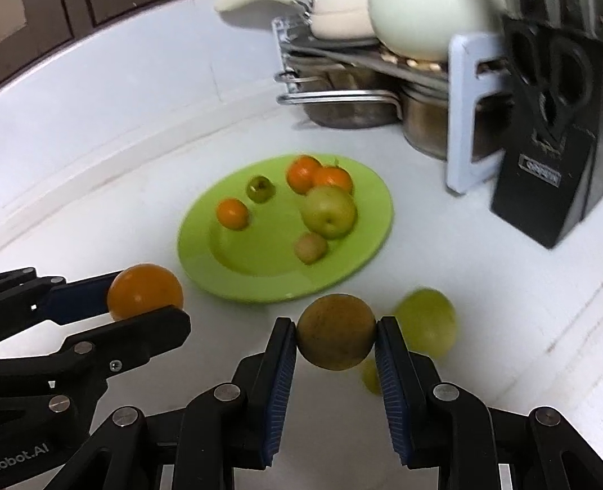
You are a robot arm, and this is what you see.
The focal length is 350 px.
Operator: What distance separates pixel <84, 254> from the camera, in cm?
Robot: Relative to the camera, pixel <84, 254> sits at a depth of 40.1 centimetres.
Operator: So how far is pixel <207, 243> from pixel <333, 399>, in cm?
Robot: The distance from pixel <207, 243> to pixel <333, 399> is 20.2 centimetres.
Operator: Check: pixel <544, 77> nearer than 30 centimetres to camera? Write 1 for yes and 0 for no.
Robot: 1
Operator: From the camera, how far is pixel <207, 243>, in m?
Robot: Pixel <207, 243> has a depth from the camera of 0.345 metres.
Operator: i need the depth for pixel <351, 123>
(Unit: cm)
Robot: The range from the camera to pixel <351, 123> is 48.1 centimetres.
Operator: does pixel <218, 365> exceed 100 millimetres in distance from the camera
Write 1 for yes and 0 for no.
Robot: 1
